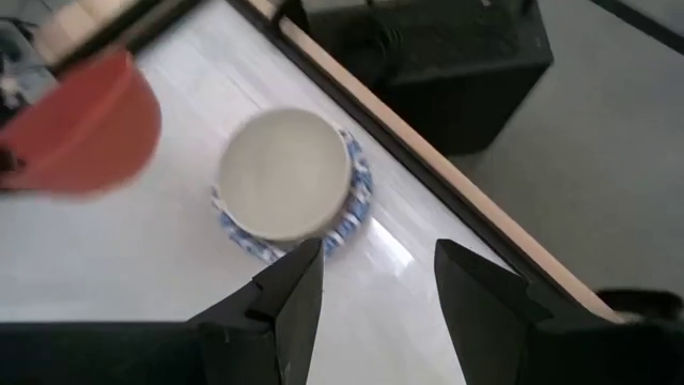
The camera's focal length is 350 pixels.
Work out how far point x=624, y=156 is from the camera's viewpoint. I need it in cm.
124.2 cm
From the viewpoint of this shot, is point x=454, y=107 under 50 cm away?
no
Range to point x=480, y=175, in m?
1.291 m
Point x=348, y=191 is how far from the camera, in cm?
39.2 cm
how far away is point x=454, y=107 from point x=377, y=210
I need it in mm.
580 mm
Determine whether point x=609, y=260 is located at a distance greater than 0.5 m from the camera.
yes
